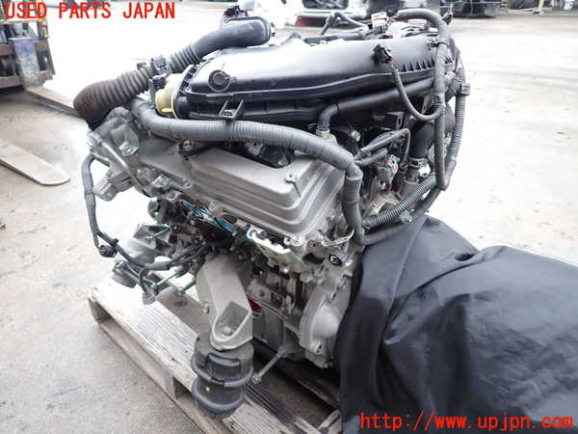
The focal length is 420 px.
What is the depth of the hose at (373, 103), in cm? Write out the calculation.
Endpoints: (316, 127), (432, 77)
Real size: about 24.2 cm
Size in the image = sqrt((432 - 316)^2 + (127 - 77)^2) = 126 px
Distance from the camera = focal length * real size / size in the image = 420 * 24.2 / 126 = 80.7 cm
